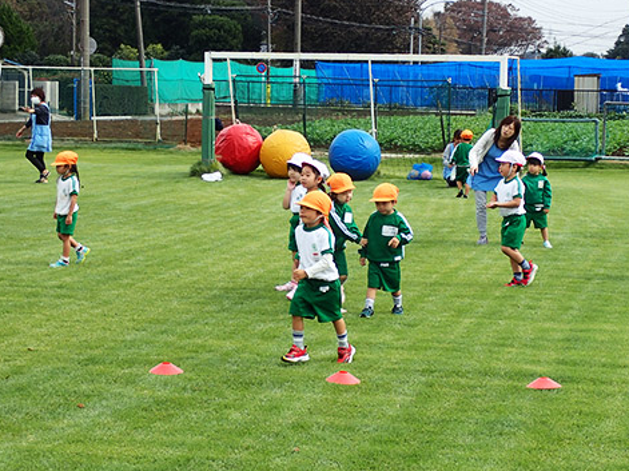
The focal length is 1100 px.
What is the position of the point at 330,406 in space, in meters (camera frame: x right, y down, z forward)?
(0.11, 1.18, 7.59)

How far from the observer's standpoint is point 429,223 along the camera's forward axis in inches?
722

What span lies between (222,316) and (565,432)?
448 cm

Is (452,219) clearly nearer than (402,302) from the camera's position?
No

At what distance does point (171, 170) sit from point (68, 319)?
55.6 feet

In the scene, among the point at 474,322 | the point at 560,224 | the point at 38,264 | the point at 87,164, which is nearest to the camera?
the point at 474,322

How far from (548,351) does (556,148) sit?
2352 centimetres

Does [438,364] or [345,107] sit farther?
[345,107]

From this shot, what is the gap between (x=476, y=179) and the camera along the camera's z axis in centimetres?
1517

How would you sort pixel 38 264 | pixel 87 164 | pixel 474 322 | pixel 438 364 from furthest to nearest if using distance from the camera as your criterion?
pixel 87 164 > pixel 38 264 > pixel 474 322 > pixel 438 364

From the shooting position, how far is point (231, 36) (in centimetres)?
7656

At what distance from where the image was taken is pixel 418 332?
10.1 meters

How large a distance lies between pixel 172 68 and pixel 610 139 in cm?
2758

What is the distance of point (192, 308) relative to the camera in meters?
11.1

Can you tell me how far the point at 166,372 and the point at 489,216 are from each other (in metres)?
11.7

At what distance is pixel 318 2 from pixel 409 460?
66.7 meters

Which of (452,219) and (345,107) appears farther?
(345,107)

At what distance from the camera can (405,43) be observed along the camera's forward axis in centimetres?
7496

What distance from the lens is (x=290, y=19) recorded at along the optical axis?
73.1m

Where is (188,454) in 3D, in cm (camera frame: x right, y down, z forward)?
(-74, 129, 654)

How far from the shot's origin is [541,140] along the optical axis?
109ft

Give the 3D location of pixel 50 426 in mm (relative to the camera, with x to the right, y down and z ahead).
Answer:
(-1685, 1218, 7101)

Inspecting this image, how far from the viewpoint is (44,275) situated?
504 inches
